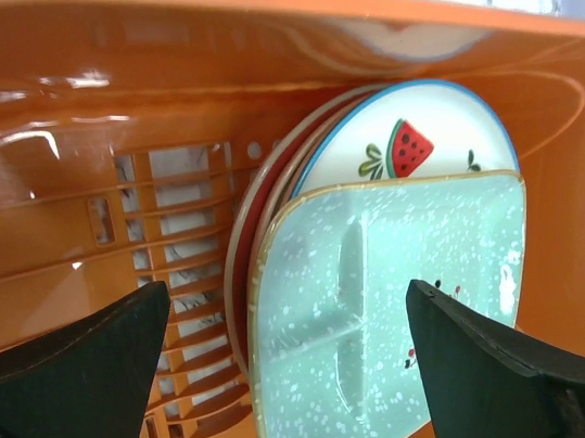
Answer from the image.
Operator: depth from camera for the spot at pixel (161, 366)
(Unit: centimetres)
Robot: 24.2 centimetres.
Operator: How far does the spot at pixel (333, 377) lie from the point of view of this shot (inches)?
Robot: 7.7 inches.
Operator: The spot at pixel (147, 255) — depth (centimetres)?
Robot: 22.9 centimetres.
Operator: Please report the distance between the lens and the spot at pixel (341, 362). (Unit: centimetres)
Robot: 19.8 centimetres.
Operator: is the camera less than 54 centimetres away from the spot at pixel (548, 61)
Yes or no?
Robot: Yes.
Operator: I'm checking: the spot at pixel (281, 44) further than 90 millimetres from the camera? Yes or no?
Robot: Yes.
